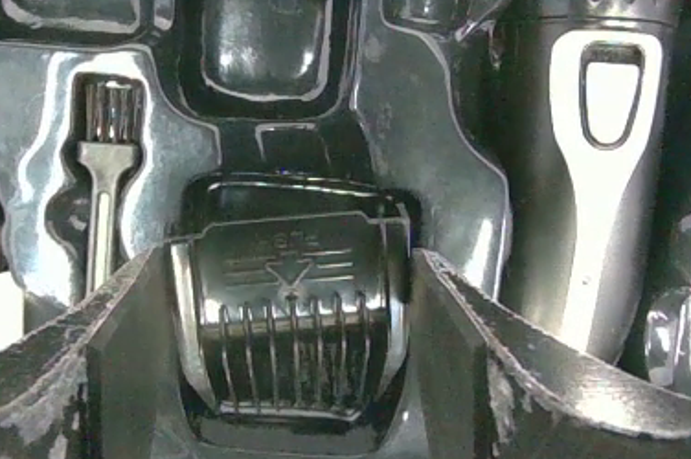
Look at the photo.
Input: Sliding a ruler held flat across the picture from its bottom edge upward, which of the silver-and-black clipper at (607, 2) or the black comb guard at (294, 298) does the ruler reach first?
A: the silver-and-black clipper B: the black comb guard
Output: B: the black comb guard
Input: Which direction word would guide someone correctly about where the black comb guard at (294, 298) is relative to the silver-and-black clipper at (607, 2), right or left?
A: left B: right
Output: A: left
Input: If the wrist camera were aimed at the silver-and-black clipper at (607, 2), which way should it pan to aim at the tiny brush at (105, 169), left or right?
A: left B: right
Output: A: left
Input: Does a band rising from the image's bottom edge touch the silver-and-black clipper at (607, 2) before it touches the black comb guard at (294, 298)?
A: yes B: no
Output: B: no
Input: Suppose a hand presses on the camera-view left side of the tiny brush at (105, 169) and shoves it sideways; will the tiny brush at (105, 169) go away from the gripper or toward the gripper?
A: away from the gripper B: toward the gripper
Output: B: toward the gripper
